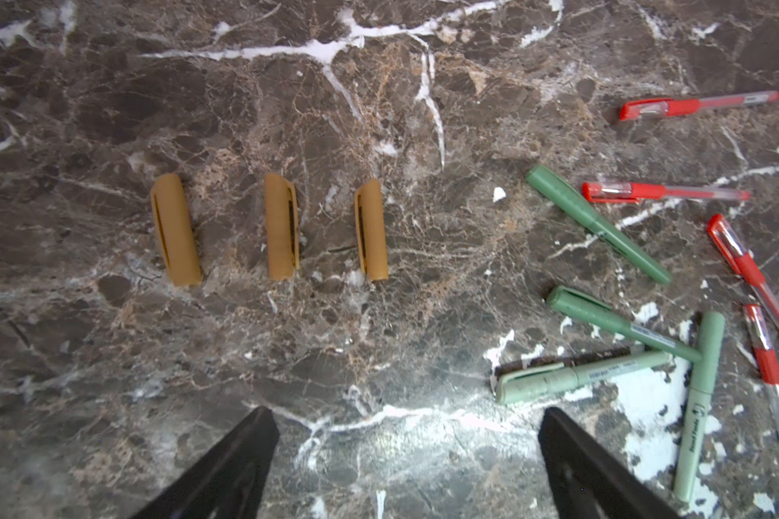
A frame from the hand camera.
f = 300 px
The off-center distance of the pen near (734, 250) from the gripper centerline is 26 cm right.
Ignoring sideways offset, the pen near (734, 250) is ahead of the fingertips along the approach axis by 15 cm.
